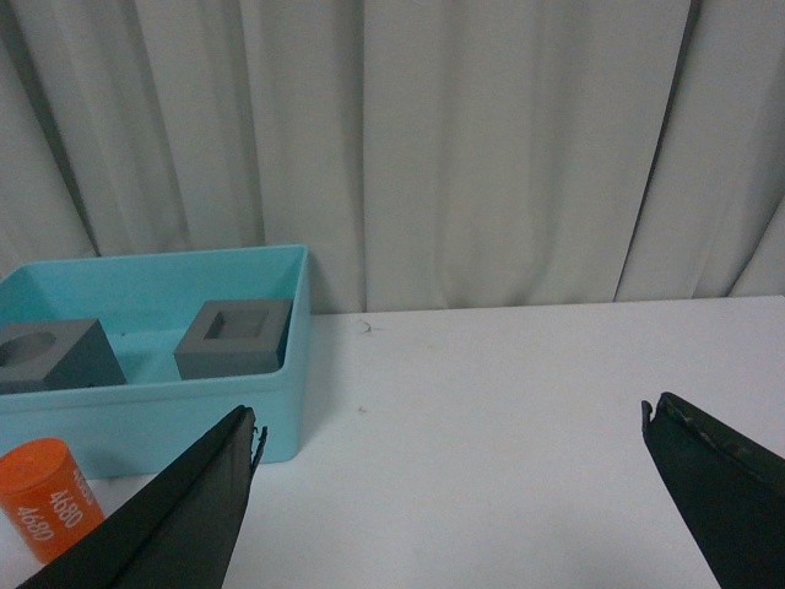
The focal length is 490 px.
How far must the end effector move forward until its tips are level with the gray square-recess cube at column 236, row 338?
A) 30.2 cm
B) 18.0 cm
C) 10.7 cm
A) 30.2 cm
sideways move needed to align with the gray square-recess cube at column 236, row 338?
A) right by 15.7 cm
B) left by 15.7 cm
B) left by 15.7 cm
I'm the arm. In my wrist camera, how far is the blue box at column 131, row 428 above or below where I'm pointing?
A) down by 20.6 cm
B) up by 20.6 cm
A) down by 20.6 cm
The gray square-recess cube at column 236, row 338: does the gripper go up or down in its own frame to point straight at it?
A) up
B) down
B) down
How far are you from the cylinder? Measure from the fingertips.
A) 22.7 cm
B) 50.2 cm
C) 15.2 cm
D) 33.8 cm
D) 33.8 cm
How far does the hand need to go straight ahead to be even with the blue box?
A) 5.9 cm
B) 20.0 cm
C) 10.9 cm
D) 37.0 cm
B) 20.0 cm
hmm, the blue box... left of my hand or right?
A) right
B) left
B) left
